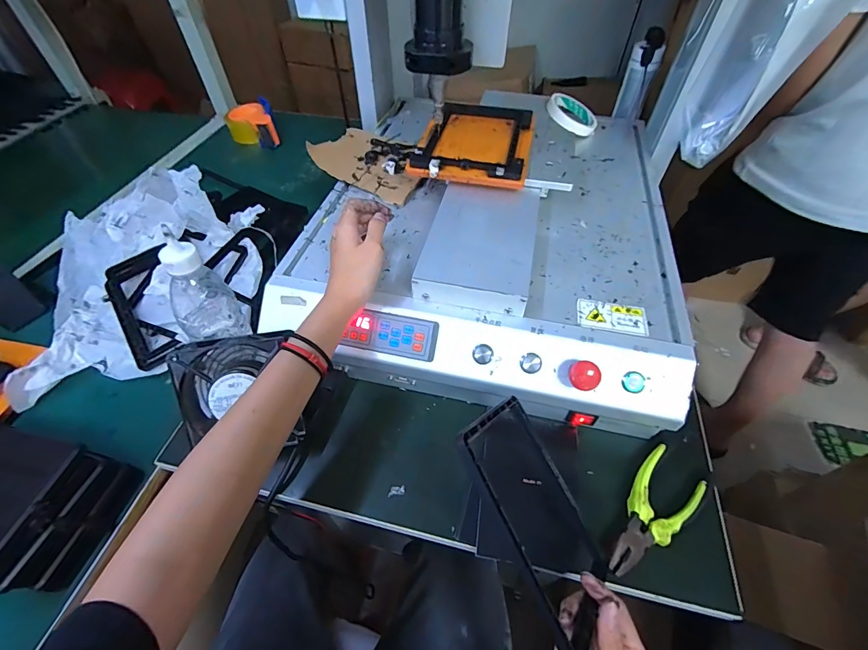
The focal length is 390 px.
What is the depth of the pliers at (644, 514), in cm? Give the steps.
Edges: (702, 480), (623, 575)
Actual span across the view ~ 12.1 cm
Apparent span = sqrt((702 - 623)**2 + (575 - 480)**2) = 124 px
Distance from the camera = focal length * actual span / apparent span = 390 * 12.1 / 124 = 38.1 cm
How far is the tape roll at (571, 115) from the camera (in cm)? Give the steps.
Edges: (548, 99), (594, 130)
Actual span across the view ~ 9.5 cm
Apparent span = sqrt((594 - 548)**2 + (130 - 99)**2) = 55 px
Distance from the camera = focal length * actual span / apparent span = 390 * 9.5 / 55 = 67.4 cm
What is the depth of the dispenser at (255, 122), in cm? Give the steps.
Edges: (258, 97), (277, 147)
Actual span across the view ~ 12.4 cm
Apparent span = sqrt((277 - 258)**2 + (147 - 97)**2) = 53 px
Distance from the camera = focal length * actual span / apparent span = 390 * 12.4 / 53 = 91.2 cm
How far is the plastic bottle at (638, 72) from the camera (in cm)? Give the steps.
Edges: (656, 25), (626, 119)
Actual span across the view ~ 17.5 cm
Apparent span = sqrt((656 - 626)**2 + (119 - 25)**2) = 99 px
Distance from the camera = focal length * actual span / apparent span = 390 * 17.5 / 99 = 68.9 cm
